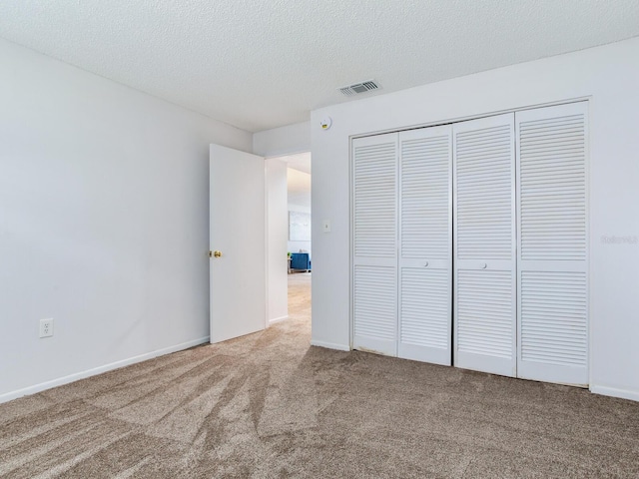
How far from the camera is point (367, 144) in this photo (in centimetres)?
339

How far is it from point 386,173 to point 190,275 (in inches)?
83.5

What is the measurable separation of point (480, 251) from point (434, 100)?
1.28 meters

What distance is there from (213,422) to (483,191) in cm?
245

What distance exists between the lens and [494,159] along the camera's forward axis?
2822mm

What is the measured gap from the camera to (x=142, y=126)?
10.5ft

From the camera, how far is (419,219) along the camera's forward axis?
10.3 feet

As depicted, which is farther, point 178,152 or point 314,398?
point 178,152

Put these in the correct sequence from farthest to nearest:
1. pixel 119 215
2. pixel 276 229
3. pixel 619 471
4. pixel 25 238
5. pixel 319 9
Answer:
pixel 276 229
pixel 119 215
pixel 25 238
pixel 319 9
pixel 619 471

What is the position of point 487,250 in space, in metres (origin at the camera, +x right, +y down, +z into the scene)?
(1.29, 0.09, 2.85)

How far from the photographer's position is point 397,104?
319cm

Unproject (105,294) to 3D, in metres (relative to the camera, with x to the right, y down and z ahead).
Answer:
(-1.67, 0.43, 2.89)

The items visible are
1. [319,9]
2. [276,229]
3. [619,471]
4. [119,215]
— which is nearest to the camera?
[619,471]

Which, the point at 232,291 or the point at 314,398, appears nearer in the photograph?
the point at 314,398

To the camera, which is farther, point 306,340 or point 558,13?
point 306,340

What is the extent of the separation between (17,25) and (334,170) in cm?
242

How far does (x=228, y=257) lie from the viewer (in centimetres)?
384

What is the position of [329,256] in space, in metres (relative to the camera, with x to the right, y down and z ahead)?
(0.10, 0.17, 3.55)

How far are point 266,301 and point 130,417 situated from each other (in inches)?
91.5

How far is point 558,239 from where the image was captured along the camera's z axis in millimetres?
2598

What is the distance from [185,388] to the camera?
8.27 ft

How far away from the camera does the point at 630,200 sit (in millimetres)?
2350

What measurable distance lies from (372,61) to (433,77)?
0.59 metres
